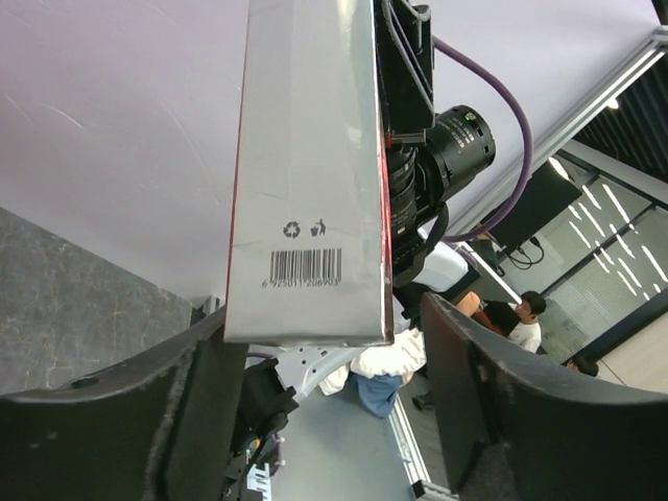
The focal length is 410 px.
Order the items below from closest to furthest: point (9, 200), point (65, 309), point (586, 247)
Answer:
point (65, 309), point (9, 200), point (586, 247)

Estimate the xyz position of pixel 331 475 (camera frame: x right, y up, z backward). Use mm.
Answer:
(-15, -394, -717)

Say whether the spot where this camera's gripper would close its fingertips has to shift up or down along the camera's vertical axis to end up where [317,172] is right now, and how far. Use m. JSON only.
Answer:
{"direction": "up", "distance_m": 0.040}

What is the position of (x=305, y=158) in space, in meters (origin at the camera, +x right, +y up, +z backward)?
(-0.009, 0.025, -0.111)

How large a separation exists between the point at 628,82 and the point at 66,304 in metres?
1.003

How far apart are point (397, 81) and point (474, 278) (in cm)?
42.2

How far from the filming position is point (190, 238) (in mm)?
753

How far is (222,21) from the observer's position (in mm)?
584

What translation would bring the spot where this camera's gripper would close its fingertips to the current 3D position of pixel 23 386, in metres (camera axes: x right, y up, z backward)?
(-0.359, -0.135, -0.312)

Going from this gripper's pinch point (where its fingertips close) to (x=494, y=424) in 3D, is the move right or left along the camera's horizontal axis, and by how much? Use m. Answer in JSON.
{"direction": "right", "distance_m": 0.031}

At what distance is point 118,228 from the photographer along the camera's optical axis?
710mm

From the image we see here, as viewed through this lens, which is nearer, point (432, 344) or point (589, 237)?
point (432, 344)

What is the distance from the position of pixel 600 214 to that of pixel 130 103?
4749 mm

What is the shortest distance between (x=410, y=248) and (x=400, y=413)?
82.2 cm

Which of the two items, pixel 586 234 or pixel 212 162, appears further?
pixel 586 234

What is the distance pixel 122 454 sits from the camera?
0.203 feet

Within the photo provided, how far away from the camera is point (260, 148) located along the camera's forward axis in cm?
11.5

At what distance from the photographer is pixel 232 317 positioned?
0.104 metres

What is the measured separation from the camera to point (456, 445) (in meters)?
0.104

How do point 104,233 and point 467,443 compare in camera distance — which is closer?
point 467,443

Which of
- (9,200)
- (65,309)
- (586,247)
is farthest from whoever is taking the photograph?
(586,247)

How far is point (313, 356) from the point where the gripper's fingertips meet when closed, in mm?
421

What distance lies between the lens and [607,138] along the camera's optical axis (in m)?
3.968

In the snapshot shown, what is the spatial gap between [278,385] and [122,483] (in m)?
0.497

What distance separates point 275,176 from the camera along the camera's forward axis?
0.111 meters

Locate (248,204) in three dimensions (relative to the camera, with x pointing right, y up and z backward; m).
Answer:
(-0.025, 0.013, -0.111)

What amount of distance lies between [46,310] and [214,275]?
0.990ft
